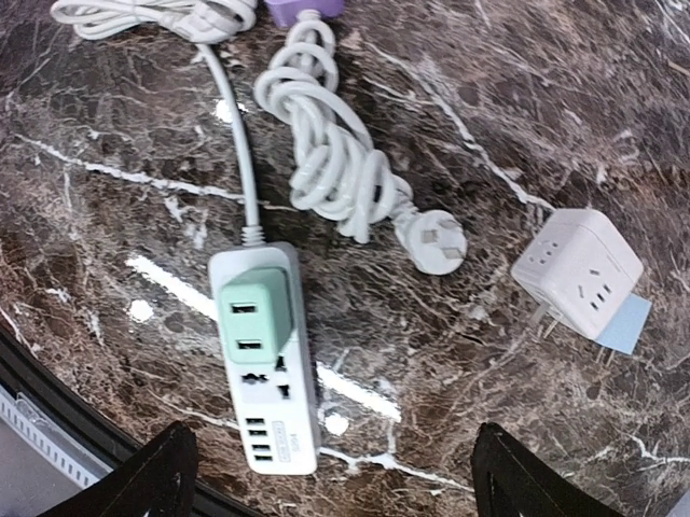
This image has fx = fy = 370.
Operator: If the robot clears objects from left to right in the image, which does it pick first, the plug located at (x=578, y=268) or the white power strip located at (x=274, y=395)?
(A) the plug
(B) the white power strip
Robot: B
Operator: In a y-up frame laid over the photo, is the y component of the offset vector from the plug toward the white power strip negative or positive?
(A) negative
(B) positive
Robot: A
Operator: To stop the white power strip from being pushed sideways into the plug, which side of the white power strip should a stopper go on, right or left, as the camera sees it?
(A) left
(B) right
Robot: B
